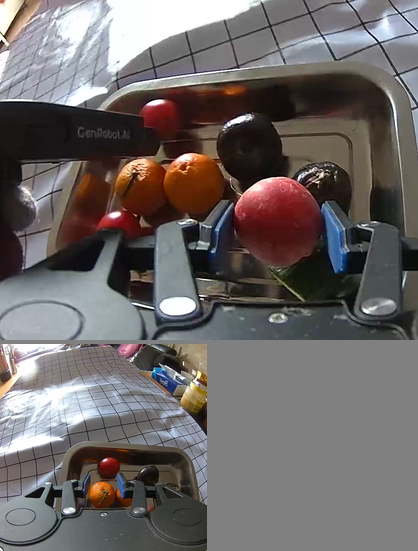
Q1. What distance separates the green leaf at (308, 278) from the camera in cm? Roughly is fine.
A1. 16 cm.

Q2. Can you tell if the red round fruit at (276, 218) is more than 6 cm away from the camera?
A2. Yes.

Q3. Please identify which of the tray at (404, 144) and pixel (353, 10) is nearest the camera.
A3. The tray at (404, 144).

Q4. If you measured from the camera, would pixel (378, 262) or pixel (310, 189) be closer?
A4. Pixel (378, 262).

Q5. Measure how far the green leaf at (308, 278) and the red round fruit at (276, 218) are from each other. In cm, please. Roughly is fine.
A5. 6 cm.

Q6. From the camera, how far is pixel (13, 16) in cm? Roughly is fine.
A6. 289 cm.

